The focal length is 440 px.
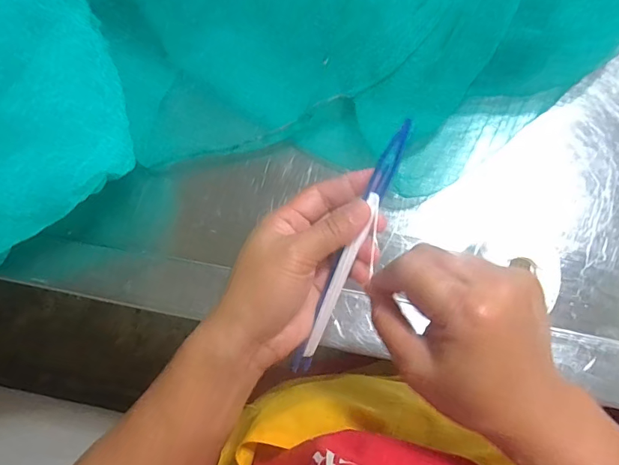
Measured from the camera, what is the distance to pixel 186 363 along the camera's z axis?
26.9 centimetres

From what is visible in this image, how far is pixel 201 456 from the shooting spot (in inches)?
11.03

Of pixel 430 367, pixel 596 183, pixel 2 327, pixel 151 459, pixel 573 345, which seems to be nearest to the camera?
pixel 430 367

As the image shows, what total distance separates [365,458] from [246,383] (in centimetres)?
8.3

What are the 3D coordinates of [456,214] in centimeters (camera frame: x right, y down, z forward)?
(14.2, -1.8, 43.1)

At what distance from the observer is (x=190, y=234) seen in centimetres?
45.8

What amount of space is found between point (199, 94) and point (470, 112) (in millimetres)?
280

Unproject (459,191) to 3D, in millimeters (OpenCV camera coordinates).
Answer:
(147, -40, 434)

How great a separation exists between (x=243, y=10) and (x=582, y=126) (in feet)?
1.20

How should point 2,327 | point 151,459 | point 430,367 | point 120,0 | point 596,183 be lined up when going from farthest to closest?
1. point 2,327
2. point 120,0
3. point 596,183
4. point 151,459
5. point 430,367

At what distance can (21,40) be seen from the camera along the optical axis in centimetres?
39.5

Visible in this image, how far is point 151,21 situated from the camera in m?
0.49

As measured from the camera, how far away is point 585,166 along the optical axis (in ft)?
1.39

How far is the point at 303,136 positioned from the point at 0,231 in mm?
285

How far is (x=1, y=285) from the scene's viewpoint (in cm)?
123.6

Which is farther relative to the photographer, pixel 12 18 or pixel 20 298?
pixel 20 298

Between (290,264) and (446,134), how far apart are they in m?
0.25

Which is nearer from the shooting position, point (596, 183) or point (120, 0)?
point (596, 183)

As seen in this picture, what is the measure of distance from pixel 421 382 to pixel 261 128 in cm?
31.2

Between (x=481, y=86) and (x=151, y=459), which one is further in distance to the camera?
(x=481, y=86)

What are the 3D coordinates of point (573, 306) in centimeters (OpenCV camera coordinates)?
(23.7, 6.6, 39.7)

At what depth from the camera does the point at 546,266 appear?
41.0cm

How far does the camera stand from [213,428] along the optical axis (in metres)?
0.28
